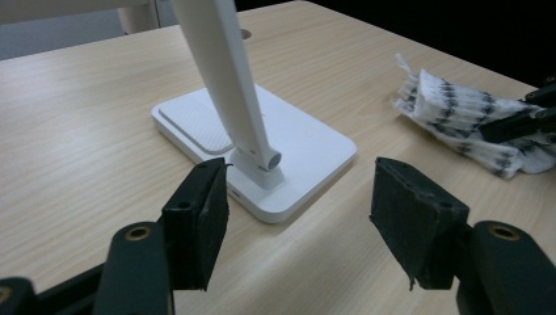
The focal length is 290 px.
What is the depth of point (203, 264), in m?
0.075
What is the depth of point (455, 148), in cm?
29.4
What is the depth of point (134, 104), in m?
0.308
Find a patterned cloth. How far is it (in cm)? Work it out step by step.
Pixel: (450, 108)
Endpoints: (460, 153), (482, 93)
Apparent span = √((482 - 460)² + (153 - 93)²) = 64 px
True span ≈ 6.9 cm
Distance from the camera = focal length · true span / apparent span = 290 · 6.9 / 64 = 31.3 cm
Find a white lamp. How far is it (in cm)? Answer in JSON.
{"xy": [228, 121], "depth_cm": 18.5}
